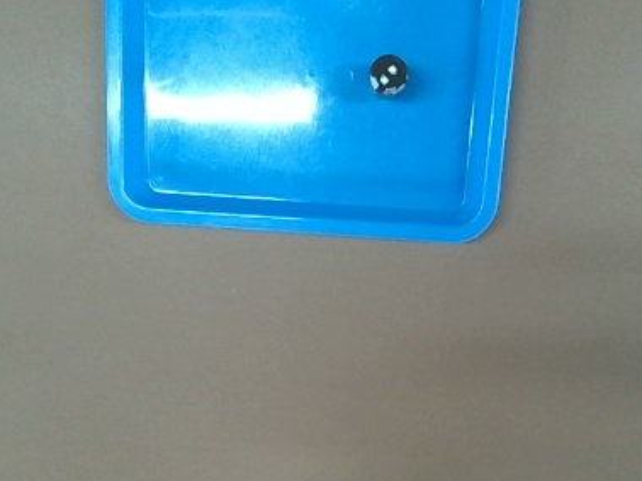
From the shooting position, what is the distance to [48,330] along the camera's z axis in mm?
627

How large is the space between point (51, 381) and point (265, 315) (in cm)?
21.9

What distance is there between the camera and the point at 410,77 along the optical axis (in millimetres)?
572

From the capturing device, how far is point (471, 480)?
2.009 feet

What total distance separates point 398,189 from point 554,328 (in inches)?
7.56

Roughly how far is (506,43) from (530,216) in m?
0.147

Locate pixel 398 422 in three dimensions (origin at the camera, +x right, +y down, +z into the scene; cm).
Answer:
(7.4, 17.3, 61.1)

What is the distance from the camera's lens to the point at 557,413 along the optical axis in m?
0.598

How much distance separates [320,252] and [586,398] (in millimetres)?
285

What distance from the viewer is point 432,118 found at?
57.4 centimetres

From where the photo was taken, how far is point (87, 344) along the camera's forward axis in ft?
2.054

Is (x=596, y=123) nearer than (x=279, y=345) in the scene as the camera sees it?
Yes

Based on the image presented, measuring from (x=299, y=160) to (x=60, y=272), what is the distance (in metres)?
0.245

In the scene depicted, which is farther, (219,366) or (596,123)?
(219,366)

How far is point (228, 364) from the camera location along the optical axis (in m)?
0.618

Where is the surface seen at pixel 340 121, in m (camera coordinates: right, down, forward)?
(0.018, -0.102, 0.582)

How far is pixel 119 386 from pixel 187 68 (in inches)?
11.78

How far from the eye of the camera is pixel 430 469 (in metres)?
0.614

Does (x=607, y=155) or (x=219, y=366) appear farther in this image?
(x=219, y=366)

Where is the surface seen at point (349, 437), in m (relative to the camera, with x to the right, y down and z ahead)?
(0.027, 0.189, 0.617)

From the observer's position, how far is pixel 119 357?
0.625m
